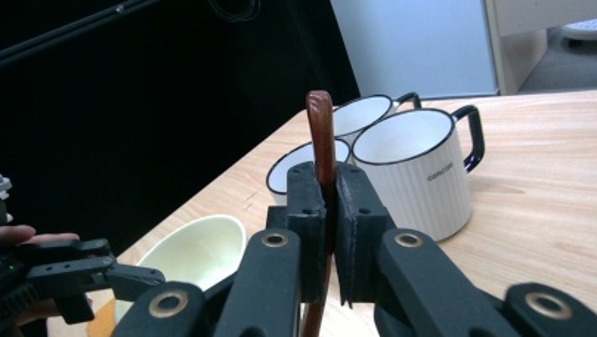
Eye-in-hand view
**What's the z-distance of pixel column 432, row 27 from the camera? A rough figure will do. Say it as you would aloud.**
One hundred forty-five centimetres.

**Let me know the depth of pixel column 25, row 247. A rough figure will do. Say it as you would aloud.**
Twenty-one centimetres.

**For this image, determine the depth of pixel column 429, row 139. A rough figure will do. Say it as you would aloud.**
Twenty-nine centimetres.

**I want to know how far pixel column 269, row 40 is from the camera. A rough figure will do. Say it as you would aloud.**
One hundred sixty-two centimetres.

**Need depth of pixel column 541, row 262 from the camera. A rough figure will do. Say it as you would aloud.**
Twenty-three centimetres.

